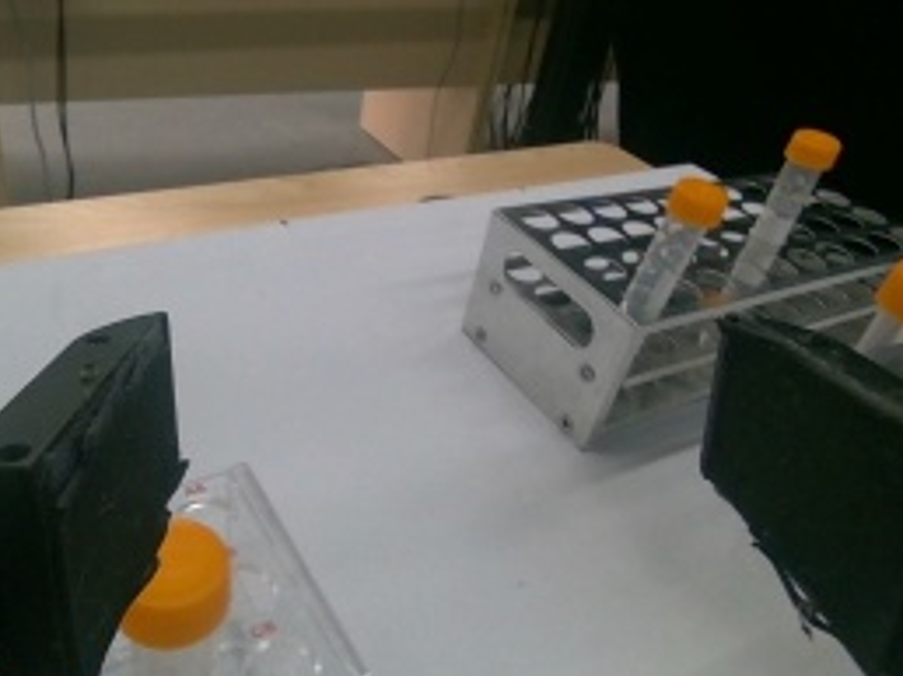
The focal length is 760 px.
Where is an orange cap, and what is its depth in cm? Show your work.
Location: (176, 614)
Edges: (160, 645), (216, 533)
Apparent span = √((216 - 160)² + (645 - 533)²) = 125 px
Actual span ≈ 2.1 cm
Depth = focal length × actual span / apparent span = 760 × 2.1 / 125 = 12.8 cm
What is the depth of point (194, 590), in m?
0.128
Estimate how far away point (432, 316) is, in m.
0.422
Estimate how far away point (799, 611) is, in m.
0.287
